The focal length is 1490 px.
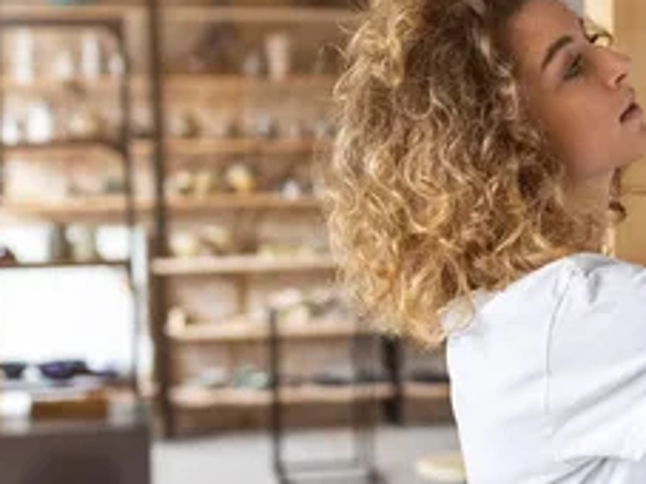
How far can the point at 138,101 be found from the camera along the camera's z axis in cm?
770

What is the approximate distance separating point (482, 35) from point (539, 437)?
36cm

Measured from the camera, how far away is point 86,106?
7.70 m

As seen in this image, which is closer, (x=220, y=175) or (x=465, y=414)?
(x=465, y=414)

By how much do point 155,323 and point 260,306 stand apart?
1.82ft

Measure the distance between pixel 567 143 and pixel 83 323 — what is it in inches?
255

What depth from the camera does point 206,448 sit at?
7386 millimetres

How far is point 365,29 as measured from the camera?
1419mm

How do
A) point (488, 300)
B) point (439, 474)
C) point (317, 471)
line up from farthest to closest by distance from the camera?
point (317, 471)
point (439, 474)
point (488, 300)

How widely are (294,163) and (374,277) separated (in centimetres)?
645

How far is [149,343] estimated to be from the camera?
7.81 metres

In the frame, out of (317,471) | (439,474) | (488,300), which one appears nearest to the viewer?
(488,300)

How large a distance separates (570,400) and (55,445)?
3838 millimetres

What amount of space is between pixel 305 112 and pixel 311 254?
30.2 inches

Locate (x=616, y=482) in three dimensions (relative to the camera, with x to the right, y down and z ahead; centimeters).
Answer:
(26, 22, 131)

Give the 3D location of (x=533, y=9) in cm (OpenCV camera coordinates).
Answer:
(19, -21, 137)

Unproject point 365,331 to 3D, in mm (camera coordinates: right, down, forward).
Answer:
(219, 459, 7641)

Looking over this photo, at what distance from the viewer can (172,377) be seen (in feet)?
25.5

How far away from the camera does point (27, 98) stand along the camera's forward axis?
25.2ft

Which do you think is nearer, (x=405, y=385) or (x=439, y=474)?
(x=439, y=474)

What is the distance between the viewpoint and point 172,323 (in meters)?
7.63

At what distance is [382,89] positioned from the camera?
4.50 ft

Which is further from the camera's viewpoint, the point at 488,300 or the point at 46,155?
the point at 46,155
